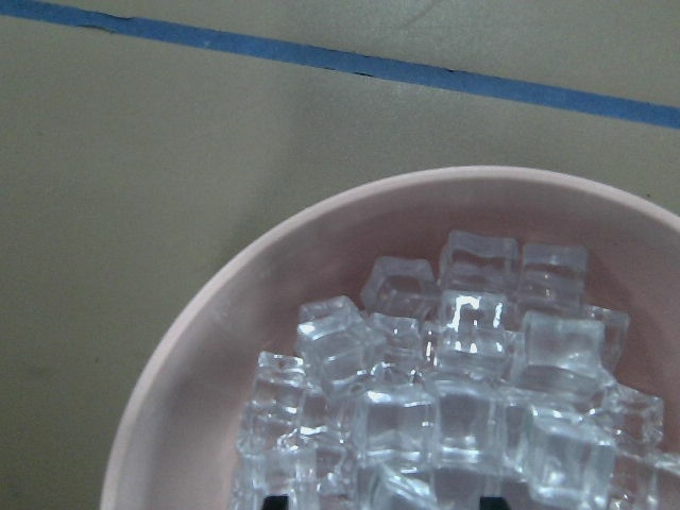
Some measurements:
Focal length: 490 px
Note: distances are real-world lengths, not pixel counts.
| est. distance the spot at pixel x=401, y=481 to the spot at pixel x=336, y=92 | 0.17 m |
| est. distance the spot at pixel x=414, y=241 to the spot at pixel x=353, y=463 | 0.08 m |
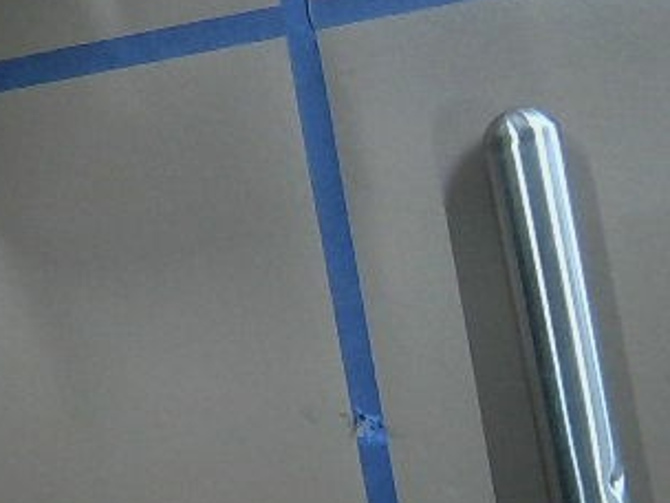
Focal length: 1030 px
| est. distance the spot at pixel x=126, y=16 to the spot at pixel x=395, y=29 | 0.09 m |
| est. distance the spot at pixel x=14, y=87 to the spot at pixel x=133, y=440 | 0.12 m |
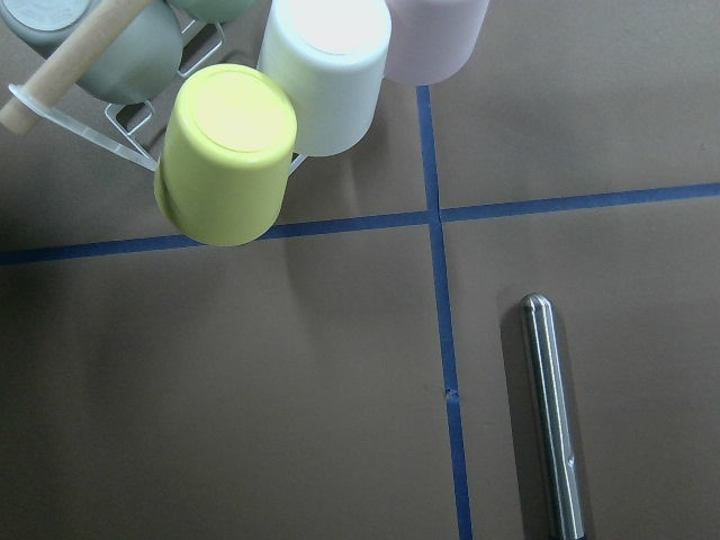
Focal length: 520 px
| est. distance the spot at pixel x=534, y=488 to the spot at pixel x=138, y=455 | 0.30 m |
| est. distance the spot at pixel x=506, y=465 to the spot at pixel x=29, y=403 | 0.36 m |
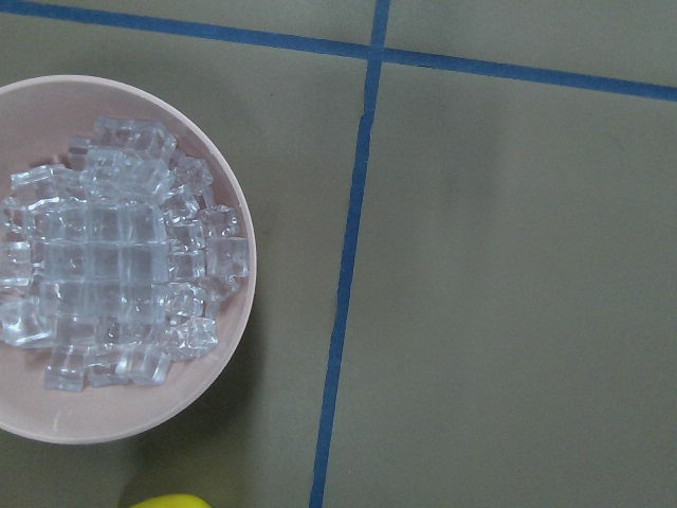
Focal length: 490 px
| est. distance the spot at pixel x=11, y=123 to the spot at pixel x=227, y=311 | 0.17 m |
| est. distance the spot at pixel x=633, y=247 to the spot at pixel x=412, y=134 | 0.19 m |
